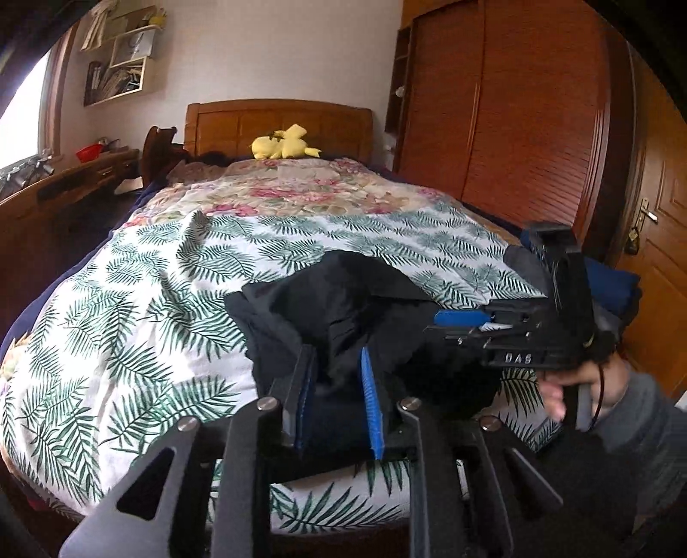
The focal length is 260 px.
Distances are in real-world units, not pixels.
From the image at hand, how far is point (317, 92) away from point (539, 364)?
222.8cm

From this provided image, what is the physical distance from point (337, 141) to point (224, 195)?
1223mm

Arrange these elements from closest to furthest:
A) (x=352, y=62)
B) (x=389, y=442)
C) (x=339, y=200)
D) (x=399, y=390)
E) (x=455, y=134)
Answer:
(x=389, y=442), (x=399, y=390), (x=339, y=200), (x=455, y=134), (x=352, y=62)

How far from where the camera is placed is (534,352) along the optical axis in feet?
0.48

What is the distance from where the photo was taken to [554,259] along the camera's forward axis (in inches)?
5.37

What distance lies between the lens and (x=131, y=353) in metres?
0.26

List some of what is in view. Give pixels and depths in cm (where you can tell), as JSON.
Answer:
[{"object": "black garment", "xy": [344, 309]}, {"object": "palm-leaf bedspread", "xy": [129, 326], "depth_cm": 28.8}]

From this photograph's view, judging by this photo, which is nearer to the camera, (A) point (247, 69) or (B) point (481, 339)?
(B) point (481, 339)

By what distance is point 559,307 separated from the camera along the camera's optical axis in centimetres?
14.2

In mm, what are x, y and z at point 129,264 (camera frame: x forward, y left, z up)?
(447, 473, 47)

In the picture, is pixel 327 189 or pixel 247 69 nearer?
pixel 327 189

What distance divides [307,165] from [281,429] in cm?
171.6

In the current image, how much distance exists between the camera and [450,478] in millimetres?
46

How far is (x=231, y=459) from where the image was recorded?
51 mm

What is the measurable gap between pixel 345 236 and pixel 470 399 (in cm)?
54.6

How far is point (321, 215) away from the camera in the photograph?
2.710ft

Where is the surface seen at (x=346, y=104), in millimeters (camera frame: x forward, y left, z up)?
(1797, -46, 1490)

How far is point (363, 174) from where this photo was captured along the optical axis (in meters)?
1.59
